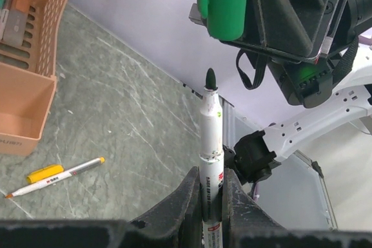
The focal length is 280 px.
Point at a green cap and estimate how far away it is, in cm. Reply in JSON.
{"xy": [226, 10], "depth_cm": 7.3}
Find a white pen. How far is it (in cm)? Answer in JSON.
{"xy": [210, 131], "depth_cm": 9.7}
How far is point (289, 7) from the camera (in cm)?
9.7
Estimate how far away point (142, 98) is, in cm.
58.2
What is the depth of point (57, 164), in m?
0.38
